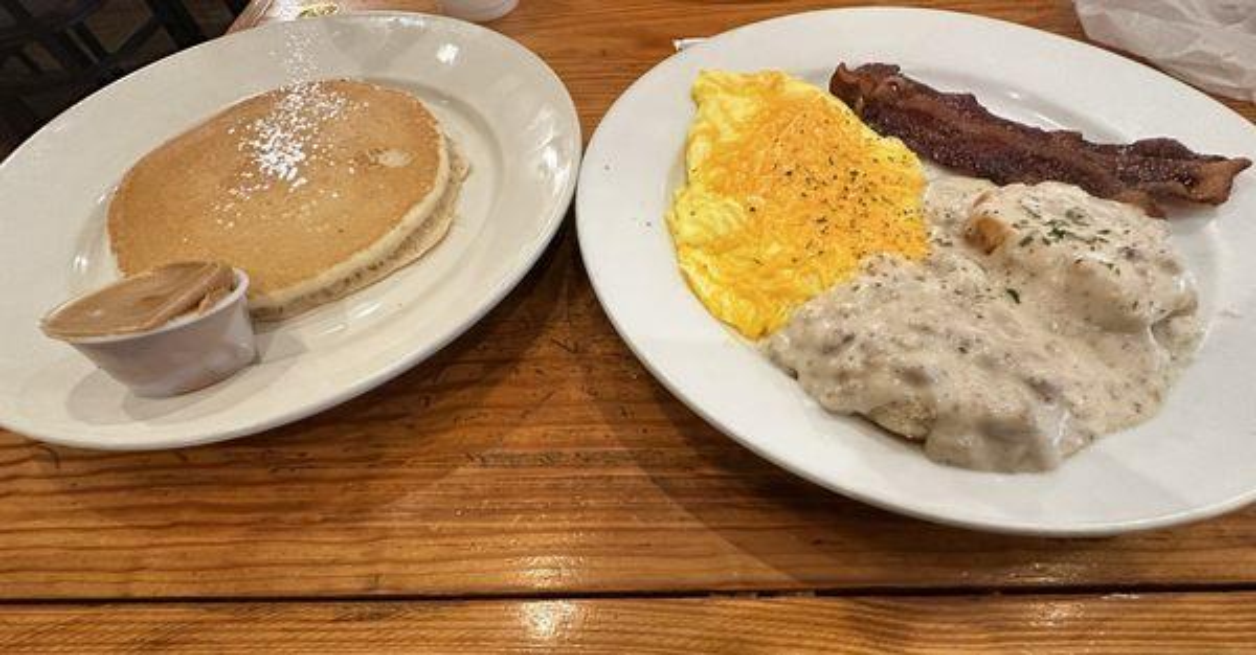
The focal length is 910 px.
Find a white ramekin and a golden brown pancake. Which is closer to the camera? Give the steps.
White ramekin: at (181, 348), depth ≈ 30.4 cm
Golden brown pancake: at (294, 193), depth ≈ 38.7 cm
Compare the depths: 30.4 < 38.7
Answer: white ramekin
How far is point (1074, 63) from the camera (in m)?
0.423
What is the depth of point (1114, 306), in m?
0.317
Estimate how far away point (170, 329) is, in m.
0.297
